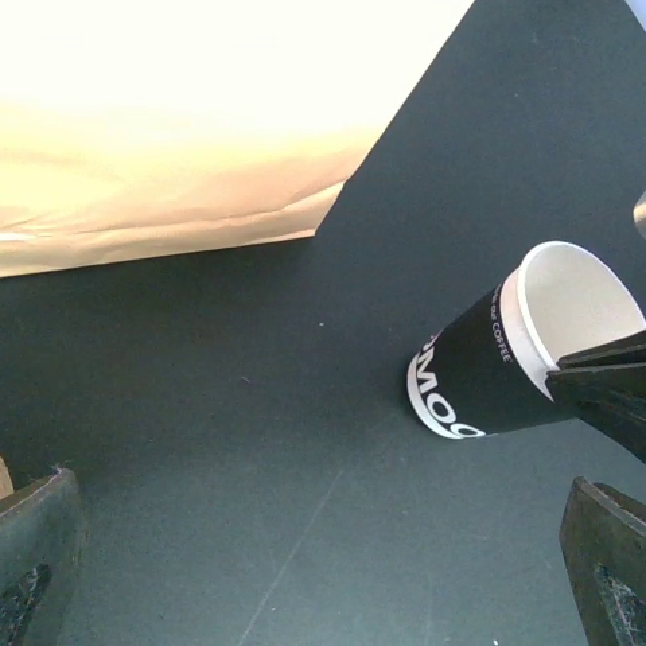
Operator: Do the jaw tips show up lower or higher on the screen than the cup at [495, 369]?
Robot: lower
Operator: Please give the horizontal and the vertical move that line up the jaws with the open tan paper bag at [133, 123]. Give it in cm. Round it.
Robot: 7 cm to the left, 6 cm up
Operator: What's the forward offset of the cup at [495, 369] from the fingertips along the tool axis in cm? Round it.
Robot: about 14 cm
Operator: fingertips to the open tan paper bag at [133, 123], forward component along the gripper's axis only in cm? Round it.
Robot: about 12 cm
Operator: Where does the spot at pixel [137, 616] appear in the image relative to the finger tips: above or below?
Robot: below
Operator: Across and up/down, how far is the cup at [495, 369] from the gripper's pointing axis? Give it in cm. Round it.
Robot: 8 cm to the right, 5 cm down
